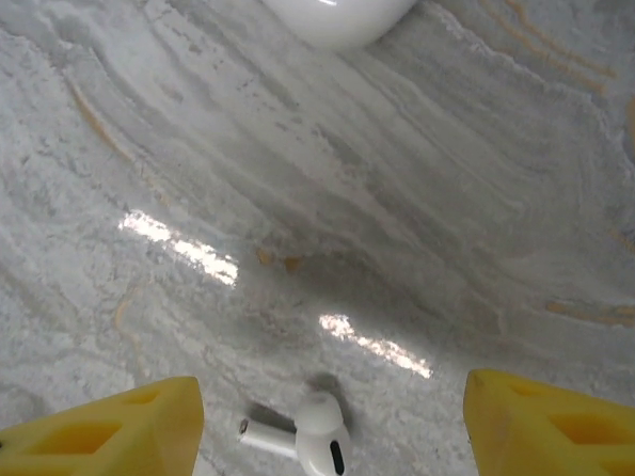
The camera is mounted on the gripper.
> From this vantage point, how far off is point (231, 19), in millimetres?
97 millimetres
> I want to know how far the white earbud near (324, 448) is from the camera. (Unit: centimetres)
10.9 centimetres
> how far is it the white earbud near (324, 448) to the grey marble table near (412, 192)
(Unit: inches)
2.7 inches
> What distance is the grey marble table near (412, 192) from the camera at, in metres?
0.101 metres
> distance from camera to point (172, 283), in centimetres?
11.9 centimetres
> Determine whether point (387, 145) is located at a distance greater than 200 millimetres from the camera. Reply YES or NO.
NO
